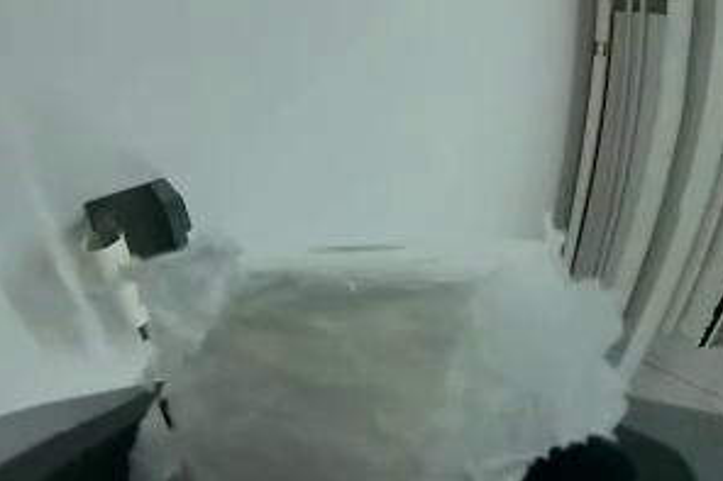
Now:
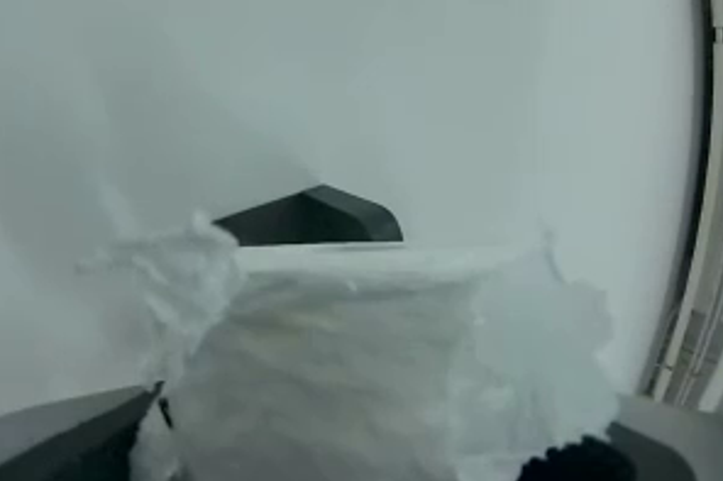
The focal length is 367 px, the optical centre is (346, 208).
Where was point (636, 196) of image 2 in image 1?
[485, 187]
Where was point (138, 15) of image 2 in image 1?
[45, 80]
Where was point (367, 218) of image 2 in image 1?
[169, 207]
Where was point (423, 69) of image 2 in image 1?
[241, 99]
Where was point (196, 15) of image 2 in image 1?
[79, 78]
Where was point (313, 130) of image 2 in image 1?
[156, 144]
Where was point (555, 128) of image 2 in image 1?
[374, 134]
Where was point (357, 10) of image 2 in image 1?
[188, 64]
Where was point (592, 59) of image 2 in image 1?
[422, 77]
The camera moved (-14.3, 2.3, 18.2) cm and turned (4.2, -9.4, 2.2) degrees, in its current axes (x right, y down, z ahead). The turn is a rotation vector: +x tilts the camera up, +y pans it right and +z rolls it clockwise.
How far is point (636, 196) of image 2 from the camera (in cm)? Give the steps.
Same point in image 1: (485, 187)
Lens distortion: too large to triangulate
Depth by eye ≈ 75.8 cm
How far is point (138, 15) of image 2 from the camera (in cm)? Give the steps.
Same point in image 1: (45, 80)
Lens distortion: too large to triangulate
Depth by eye ≈ 20.7 cm
